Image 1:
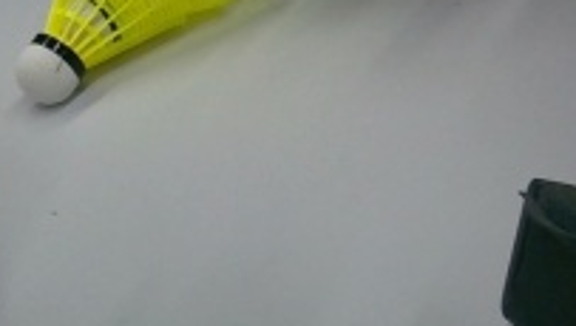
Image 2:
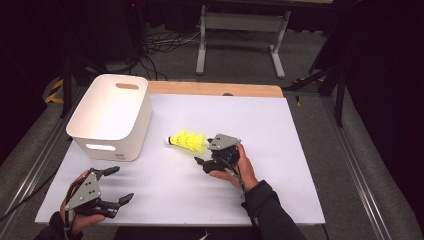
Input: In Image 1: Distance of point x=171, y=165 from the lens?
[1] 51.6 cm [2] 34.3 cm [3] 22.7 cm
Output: 3
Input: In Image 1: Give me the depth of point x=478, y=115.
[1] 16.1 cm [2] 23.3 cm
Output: 2
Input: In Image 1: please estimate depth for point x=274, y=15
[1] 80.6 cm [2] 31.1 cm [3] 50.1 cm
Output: 2
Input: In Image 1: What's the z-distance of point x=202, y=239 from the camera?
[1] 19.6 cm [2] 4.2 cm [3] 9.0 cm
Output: 1
